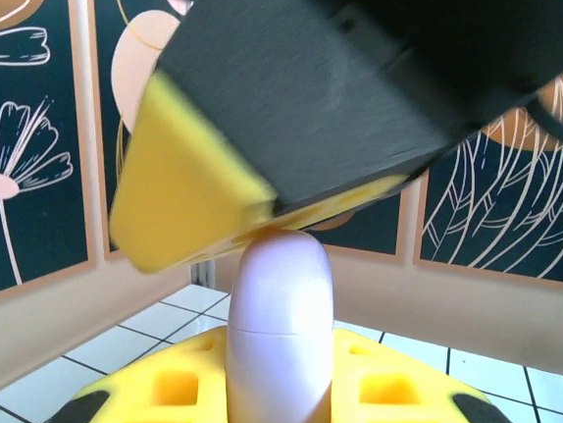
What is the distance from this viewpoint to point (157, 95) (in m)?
0.07

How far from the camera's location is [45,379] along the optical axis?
1.627 ft

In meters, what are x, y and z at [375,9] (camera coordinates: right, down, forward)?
(0.019, -0.040, 0.076)

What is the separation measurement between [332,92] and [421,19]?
0.083 ft

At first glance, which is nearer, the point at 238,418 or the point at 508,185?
the point at 238,418

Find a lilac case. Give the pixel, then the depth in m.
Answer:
(279,335), 0.066 m

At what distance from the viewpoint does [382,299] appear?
715 mm

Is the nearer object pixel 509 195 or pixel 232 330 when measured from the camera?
pixel 232 330

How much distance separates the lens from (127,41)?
24.81 inches

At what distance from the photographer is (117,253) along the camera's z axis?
661 millimetres

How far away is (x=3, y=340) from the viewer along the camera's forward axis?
0.50 metres

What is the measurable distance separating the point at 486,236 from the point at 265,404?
65.1 cm

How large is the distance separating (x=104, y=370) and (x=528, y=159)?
67.8 cm

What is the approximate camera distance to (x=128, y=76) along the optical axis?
2.102 ft

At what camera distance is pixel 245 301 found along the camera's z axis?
0.233ft

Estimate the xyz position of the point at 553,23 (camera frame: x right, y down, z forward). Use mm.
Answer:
(44, -30, 63)
